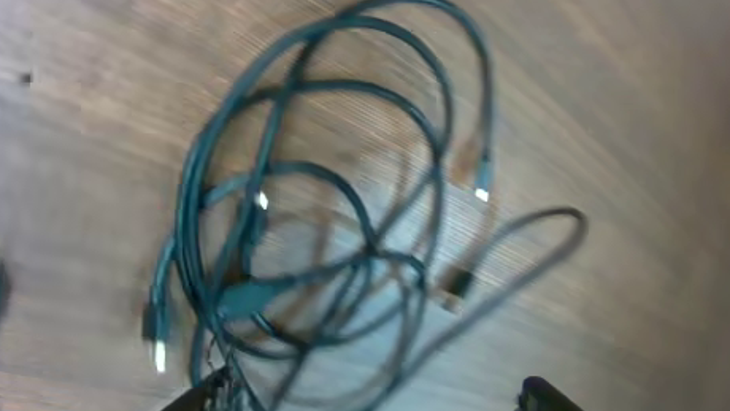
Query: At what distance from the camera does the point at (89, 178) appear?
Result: 0.24 meters.
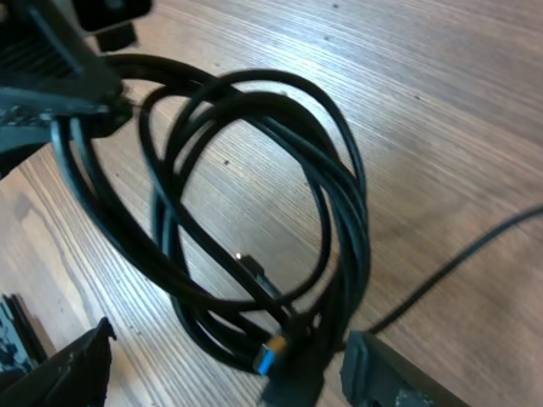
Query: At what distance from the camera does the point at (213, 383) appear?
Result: 0.37 meters.
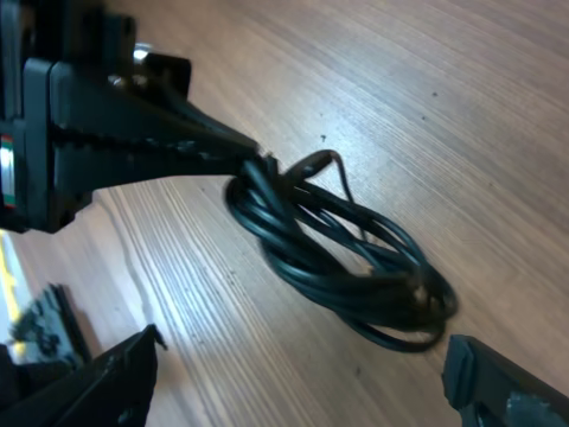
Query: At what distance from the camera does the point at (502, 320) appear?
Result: 0.33 meters.
